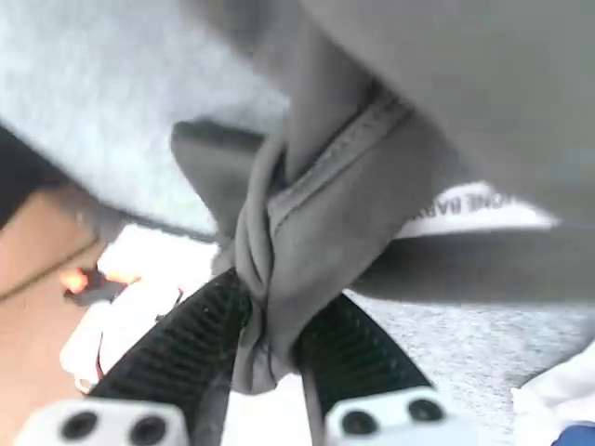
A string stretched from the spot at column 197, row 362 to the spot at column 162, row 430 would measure 0.019 m.
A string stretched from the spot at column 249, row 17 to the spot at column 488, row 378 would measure 0.210 m.
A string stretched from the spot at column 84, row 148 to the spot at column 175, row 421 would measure 0.130 m.
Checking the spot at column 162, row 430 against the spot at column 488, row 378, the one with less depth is the spot at column 162, row 430.
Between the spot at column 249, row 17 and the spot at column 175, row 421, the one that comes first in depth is the spot at column 175, row 421.
